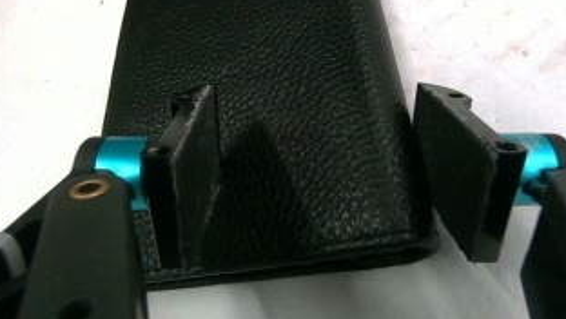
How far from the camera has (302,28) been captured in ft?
0.36

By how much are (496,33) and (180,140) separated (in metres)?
0.10

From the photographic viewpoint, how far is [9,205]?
0.15m

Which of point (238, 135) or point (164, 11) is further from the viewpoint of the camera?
point (164, 11)

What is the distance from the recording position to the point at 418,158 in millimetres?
88

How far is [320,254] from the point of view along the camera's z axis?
91mm

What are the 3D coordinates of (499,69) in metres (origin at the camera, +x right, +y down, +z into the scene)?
(0.062, -0.026, 0.111)

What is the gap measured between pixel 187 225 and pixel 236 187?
0.02m

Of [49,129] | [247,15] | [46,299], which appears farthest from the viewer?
[49,129]

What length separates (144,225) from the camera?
9.6 cm

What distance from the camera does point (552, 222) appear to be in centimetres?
6.3

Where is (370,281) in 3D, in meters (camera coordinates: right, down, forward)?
(0.022, 0.030, 0.098)

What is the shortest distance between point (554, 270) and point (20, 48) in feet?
0.75

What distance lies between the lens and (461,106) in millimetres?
79

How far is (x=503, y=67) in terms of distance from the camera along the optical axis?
11.1 centimetres

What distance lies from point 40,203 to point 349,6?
8.8 cm

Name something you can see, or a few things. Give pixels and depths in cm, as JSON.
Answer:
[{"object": "mat", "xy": [536, 20], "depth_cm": 11.4}, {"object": "wallet", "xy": [254, 37], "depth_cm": 12.1}]

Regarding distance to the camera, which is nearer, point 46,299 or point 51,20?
point 46,299
